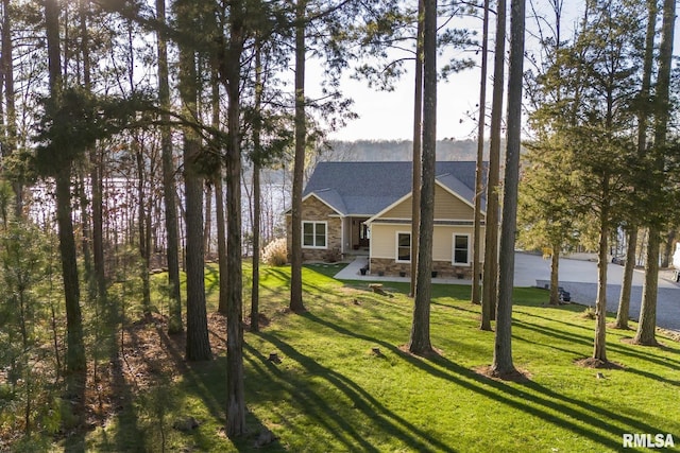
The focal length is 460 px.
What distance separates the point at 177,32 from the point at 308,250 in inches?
722

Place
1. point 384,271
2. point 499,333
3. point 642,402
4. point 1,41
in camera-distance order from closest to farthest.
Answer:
point 642,402
point 499,333
point 1,41
point 384,271

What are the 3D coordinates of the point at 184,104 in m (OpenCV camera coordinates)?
(-2.04, -1.60, 6.00)

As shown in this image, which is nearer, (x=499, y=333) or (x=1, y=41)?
(x=499, y=333)

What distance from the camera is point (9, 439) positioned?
552 centimetres

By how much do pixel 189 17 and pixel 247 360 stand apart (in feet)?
20.0

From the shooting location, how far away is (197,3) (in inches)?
203

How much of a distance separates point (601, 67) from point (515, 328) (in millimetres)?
6227

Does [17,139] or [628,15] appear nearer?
[17,139]

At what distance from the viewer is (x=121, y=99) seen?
5.50m

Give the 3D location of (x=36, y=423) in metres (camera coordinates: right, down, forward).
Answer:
(-3.74, 2.44, 5.65)

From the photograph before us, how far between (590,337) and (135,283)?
32.1 feet

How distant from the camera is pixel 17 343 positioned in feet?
17.0

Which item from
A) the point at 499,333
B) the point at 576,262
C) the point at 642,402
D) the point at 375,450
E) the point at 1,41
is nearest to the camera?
the point at 375,450

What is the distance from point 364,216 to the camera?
76.6ft

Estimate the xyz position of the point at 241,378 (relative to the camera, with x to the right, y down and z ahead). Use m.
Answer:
(-1.26, 1.94, 5.85)

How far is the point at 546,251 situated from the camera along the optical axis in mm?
14633

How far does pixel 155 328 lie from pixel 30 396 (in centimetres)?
628

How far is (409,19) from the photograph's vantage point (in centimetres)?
947

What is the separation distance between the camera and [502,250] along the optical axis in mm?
7754

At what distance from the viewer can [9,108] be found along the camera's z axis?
9055 millimetres

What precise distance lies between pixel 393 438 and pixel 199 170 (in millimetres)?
4310

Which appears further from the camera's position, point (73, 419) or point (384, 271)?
point (384, 271)
